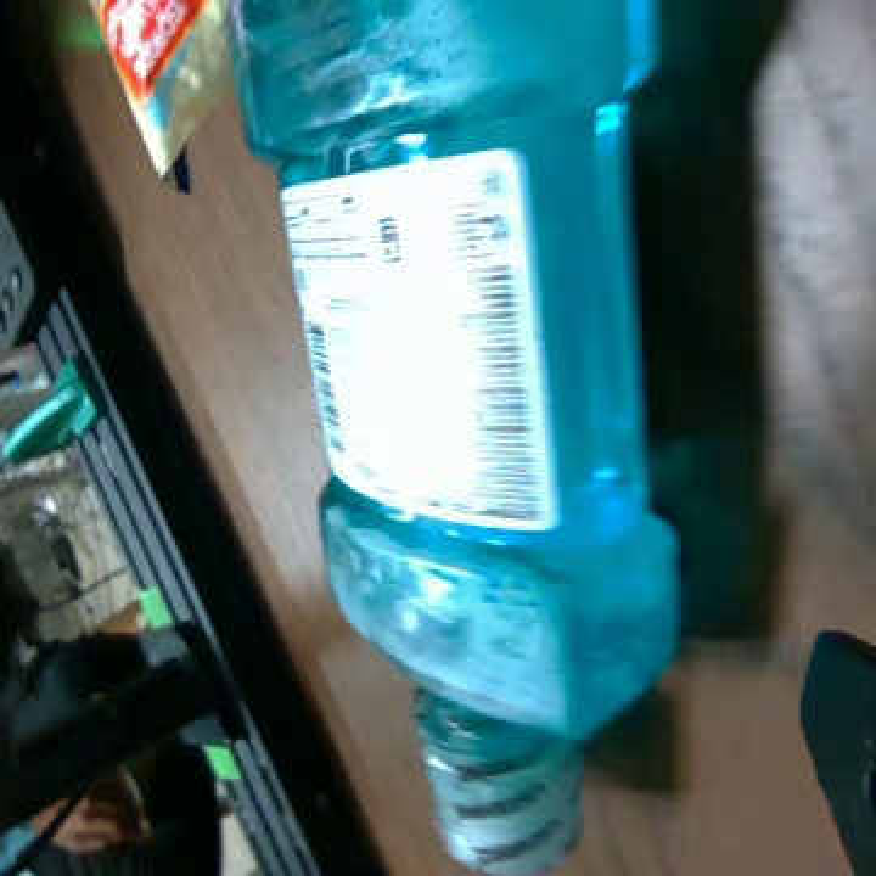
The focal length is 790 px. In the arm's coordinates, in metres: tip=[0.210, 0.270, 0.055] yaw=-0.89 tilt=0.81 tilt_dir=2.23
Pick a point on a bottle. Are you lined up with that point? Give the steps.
Bottle: pixel (434, 108)
Going straight down, the gripper lands at: (579, 588)
Gap right in the picture ≈ -0.026 m
Gap up in the picture ≈ 0.067 m
Picture right, in the arm's axes = (cos(yaw), sin(yaw)) = (cos(-0.89), sin(-0.89)) = (0.629, -0.777)
Picture up, in the arm's axes = (-sin(yaw), cos(yaw)) = (0.777, 0.629)
Move = gap right * picture right + gap up * picture up = -0.026 * (0.629, -0.777) + 0.067 * (0.777, 0.629) = (0.036, 0.062) m
New position = tip + move = (0.210, 0.270) + (0.036, 0.062) = (0.246, 0.332) m
Distance to move = sqrt(0.036^2 + 0.062^2) = 0.072 m
Lined up (within 0.02 m)? 0.072 >= 0.02, so no
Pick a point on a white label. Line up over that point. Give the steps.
White label: pixel (407, 234)
Going straight down, the gripper lands at: (579, 588)
Gap right in the picture ≈ -0.031 m
Gap up in the picture ≈ 0.049 m
Picture right, in the arm's axes = (cos(yaw), sin(yaw)) = (cos(-0.89), sin(-0.89)) = (0.629, -0.777)
Picture up, in the arm's axes = (-sin(yaw), cos(yaw)) = (0.777, 0.629)
Move = gap right * picture right + gap up * picture up = -0.031 * (0.629, -0.777) + 0.049 * (0.777, 0.629) = (0.019, 0.055) m
New position = tip + move = (0.210, 0.270) + (0.019, 0.055) = (0.229, 0.325) m
Distance to move = sqrt(0.019^2 + 0.055^2) = 0.058 m
Lined up before moving (within 0.02 m)? 0.058 >= 0.02, so no
